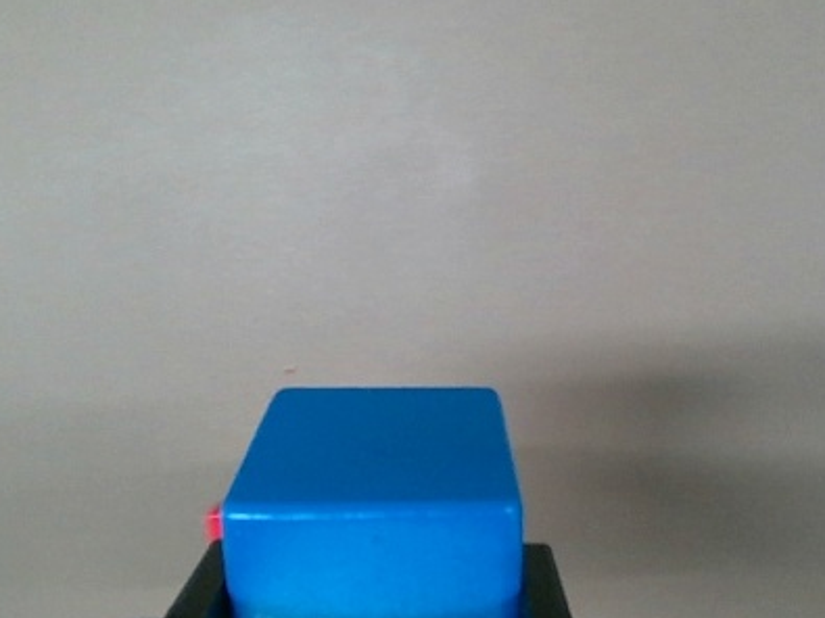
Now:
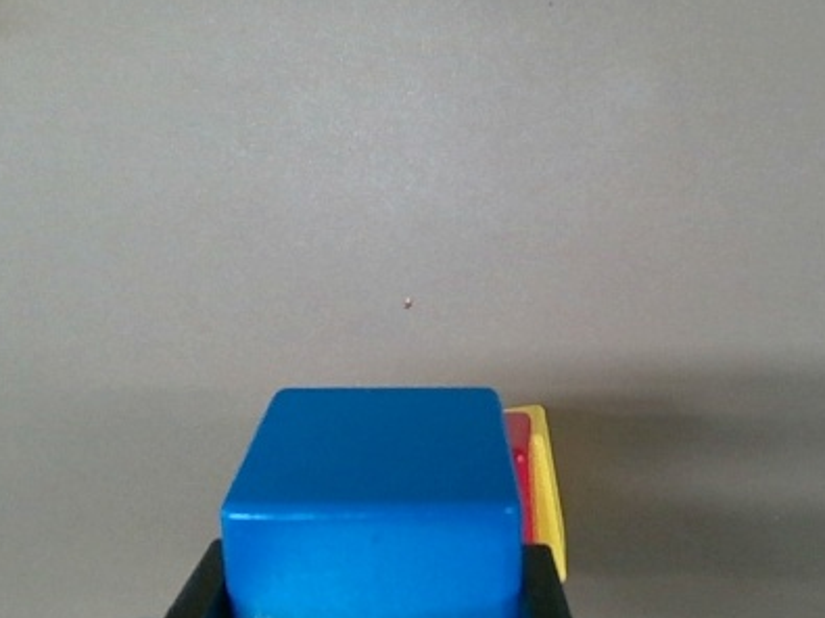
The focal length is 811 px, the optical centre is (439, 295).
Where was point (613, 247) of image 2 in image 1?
[448, 317]
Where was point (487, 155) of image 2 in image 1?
[342, 247]
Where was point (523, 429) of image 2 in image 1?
hidden
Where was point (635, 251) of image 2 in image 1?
[467, 319]
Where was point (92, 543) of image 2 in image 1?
[46, 582]
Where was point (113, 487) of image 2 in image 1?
[60, 534]
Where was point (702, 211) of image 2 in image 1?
[518, 284]
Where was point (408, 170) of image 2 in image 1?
[280, 262]
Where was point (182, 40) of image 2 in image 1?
[91, 165]
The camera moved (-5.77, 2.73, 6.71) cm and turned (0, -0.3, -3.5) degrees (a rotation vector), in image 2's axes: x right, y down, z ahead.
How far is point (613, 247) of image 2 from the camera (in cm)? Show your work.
Match in image 1: (448, 317)
Lens distortion: small
Corrected for the turn = (448, 317) rotated by (0, 0.3, 3.5) degrees = (451, 318)
Disparity in x = 451 - 613 = -162 px
Pixels from centre = 451 - 439 = 12 px
Depth = (focal length × move right - pixels from centre × move ahead) / disparity = (811 × (-5.77) - 12 × 6.71) / (-162) = (-4679.47 - 80.52) / (-162) = -4759.99 / (-162) = 29.4 cm
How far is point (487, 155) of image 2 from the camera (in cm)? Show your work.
Match in image 1: (342, 247)
Lens distortion: small
Corrected for the turn = (342, 247) rotated by (0, 0.3, 3.5) degrees = (349, 241)
Disparity in x = 349 - 487 = -138 px
Pixels from centre = 349 - 439 = -90 px
Depth = (focal length × move right - pixels from centre × move ahead) / disparity = (811 × (-5.77) - (-90) × 6.71) / (-138) = (-4679.47 - (-603.9)) / (-138) = -4075.57 / (-138) = 29.5 cm
